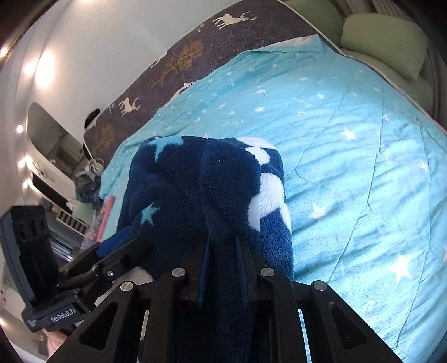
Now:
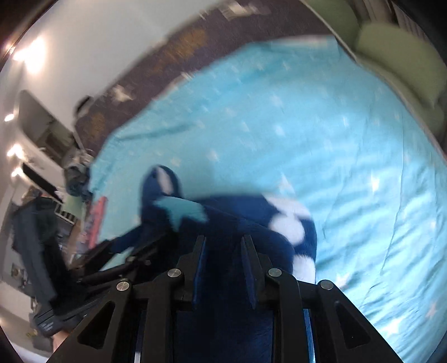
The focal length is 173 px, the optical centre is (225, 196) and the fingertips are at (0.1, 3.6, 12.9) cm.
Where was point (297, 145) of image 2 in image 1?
[274, 115]
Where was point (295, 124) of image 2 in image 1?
[275, 102]
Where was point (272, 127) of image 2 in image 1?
[254, 107]
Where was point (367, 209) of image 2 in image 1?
[341, 152]
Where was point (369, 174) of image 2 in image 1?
[343, 128]
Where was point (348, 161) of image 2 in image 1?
[321, 121]
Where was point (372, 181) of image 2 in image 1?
[346, 133]
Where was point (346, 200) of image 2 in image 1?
[318, 147]
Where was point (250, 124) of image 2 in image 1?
[236, 108]
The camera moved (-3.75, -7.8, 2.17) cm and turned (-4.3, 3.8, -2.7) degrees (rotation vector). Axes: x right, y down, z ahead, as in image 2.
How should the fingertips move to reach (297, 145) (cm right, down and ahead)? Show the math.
Match in image 1: (274, 115)
Lens distortion: too large to triangulate
Estimated depth ≈ 24.3 cm
Right of the camera ≈ 11.2 cm
Down from the camera ≈ -8.0 cm
Offset = (right, down, depth) − fingertips = (11.2, -8.0, 24.3) − (0.1, 3.6, 12.9) = (11.1, -11.6, 11.4) cm
If I closed now, would that point be between the fingertips? no
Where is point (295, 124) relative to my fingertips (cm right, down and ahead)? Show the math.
Match in image 1: (275, 102)
Lens distortion: too large to triangulate
Estimated depth ≈ 27.3 cm
Right of the camera ≈ 12.7 cm
Down from the camera ≈ -13.2 cm
Offset = (right, down, depth) − fingertips = (12.7, -13.2, 27.3) − (0.1, 3.6, 12.9) = (12.6, -16.8, 14.4) cm
If I closed now, would that point be between the fingertips? no
